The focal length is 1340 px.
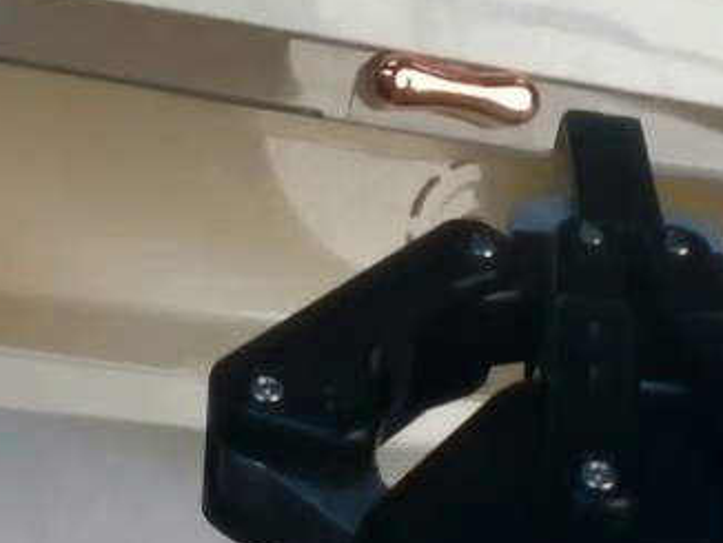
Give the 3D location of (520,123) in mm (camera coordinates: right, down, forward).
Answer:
(41, -38, 349)

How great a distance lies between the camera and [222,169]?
0.602m

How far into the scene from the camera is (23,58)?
0.319 meters

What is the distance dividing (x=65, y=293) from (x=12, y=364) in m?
0.142

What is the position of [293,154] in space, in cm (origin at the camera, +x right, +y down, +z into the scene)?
(-3.0, -5.2, 60.8)

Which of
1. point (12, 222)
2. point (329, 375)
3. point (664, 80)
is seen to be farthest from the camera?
point (12, 222)

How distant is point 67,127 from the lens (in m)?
0.586

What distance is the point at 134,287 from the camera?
594 mm

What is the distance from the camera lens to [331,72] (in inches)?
13.34

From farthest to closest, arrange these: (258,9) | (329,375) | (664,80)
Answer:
(664,80) > (258,9) > (329,375)

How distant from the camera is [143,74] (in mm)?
326

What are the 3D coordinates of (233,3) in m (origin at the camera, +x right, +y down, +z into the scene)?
(-0.030, -0.063, 0.326)

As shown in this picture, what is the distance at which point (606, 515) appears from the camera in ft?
0.429

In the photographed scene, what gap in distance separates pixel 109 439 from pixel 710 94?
339mm

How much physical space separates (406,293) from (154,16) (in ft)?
0.565

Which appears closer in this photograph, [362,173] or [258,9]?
[258,9]

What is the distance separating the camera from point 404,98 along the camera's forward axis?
34.2cm

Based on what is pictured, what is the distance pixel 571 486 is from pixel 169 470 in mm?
495

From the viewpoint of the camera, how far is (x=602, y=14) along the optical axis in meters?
0.358

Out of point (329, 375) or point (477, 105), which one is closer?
point (329, 375)

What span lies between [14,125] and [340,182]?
0.142 metres

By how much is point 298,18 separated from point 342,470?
194 mm
